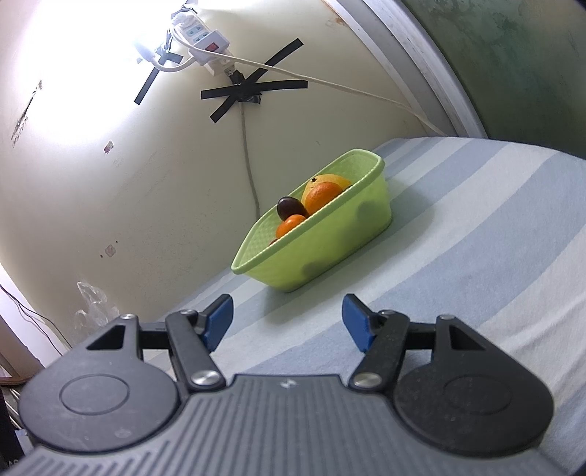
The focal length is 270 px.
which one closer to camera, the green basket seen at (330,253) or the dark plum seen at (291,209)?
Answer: the green basket
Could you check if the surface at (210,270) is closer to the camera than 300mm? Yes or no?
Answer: no
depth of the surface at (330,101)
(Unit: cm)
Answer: 47.1cm
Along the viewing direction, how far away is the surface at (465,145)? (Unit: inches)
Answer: 9.3in
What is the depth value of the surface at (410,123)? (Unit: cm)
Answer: 48.1cm
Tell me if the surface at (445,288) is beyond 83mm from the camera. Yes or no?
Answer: yes
